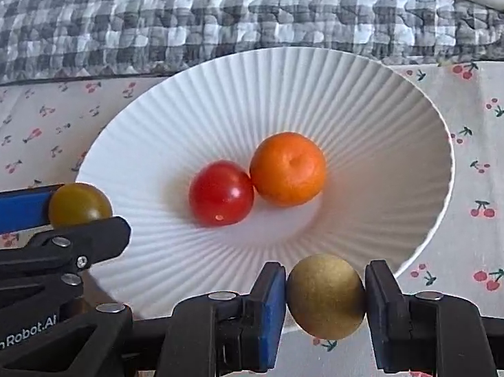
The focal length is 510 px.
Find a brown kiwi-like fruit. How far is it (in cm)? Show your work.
Position in the image: (326, 295)
Opposite edges: (326, 253), (326, 340)
Size in pixels = 340 - 253 = 87 px
True size ≈ 2.3 cm
Depth = focal length × true size / size in pixels = 510 × 2.3 / 87 = 13.5 cm
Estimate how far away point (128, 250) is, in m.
0.254
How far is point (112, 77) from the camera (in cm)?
42.0
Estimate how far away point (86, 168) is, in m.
0.285
